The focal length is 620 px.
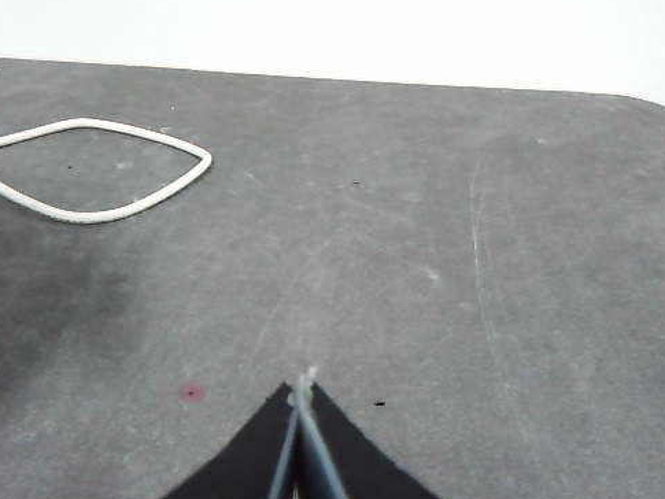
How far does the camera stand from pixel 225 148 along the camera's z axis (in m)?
0.54

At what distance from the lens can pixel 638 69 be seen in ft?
2.40

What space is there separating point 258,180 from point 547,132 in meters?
0.32

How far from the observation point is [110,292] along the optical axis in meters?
0.35

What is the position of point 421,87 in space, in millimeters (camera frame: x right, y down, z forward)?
(103, -189, 734)

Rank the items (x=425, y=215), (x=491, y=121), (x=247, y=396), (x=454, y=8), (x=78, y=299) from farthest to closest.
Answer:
(x=454, y=8) → (x=491, y=121) → (x=425, y=215) → (x=78, y=299) → (x=247, y=396)

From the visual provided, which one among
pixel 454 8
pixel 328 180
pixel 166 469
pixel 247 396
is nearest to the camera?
pixel 166 469

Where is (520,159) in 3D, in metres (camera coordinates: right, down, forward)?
(0.169, -0.081, 0.568)

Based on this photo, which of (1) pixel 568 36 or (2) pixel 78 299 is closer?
(2) pixel 78 299

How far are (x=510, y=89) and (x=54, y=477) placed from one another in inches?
26.04

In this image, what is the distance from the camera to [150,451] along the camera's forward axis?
0.26 m

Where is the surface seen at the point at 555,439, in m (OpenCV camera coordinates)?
(0.102, 0.087, 0.283)

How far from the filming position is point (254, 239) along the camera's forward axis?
414 millimetres

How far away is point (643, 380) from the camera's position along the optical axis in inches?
12.74

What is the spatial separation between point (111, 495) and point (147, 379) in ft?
0.22

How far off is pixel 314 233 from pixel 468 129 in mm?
270

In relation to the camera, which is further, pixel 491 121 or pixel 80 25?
pixel 80 25

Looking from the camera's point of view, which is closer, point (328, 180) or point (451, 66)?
point (328, 180)

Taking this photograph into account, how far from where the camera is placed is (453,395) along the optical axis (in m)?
0.30

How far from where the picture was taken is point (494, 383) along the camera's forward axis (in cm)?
31.2

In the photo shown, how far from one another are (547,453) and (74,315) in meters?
0.25

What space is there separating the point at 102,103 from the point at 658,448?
21.69 inches

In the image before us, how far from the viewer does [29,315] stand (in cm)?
32.5
